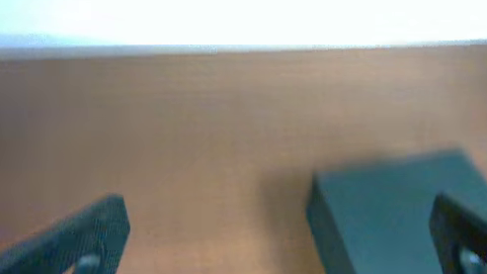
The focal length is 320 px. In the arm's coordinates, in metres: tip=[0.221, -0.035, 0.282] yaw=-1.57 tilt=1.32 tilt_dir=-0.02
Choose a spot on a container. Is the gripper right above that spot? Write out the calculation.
Container: at (398, 205)
Where the gripper would land: below the image
Error right in the image ≈ 0.146 m
Error up in the image ≈ 0.137 m
Image right, in the arm's axes = (cos(yaw), sin(yaw)) = (cos(-1.57), sin(-1.57)) = (0.001, -1.000)
Image up, in the arm's axes = (-sin(yaw), cos(yaw)) = (1.000, 0.001)
Move = error right · image right + error up · image up = 0.146 · (0.001, -1.000) + 0.137 · (1.000, 0.001) = (0.137, -0.146) m
New position = tip + move = (0.221, -0.035) + (0.137, -0.146) = (0.358, -0.181) m
Distance to move = √(0.137² + (-0.146)²) = 0.200 m
Lined up (within 0.02 m)? 0.200 ≥ 0.02, so no
